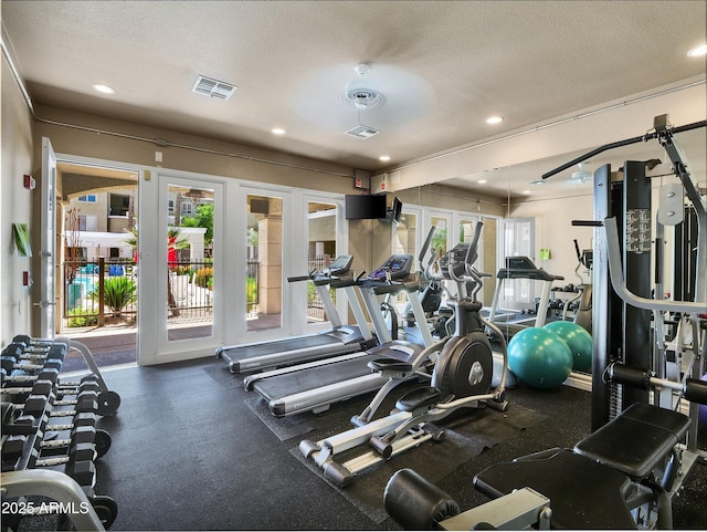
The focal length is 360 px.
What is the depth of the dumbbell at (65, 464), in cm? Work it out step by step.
Opposite edges: (29, 455), (96, 455)
True span ≈ 28.8 cm
Span in the image = 96 − 29 = 67 px
Depth = focal length × true span ÷ span in the image = 360 × 28.8 ÷ 67 = 154.7 cm
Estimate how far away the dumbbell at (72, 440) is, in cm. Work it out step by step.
Opposite edges: (41, 438), (112, 441)
True span ≈ 33.5 cm
Span in the image = √((112 − 41)² + (441 − 438)²) = 71 px
Depth = focal length × true span ÷ span in the image = 360 × 33.5 ÷ 71 = 169.9 cm
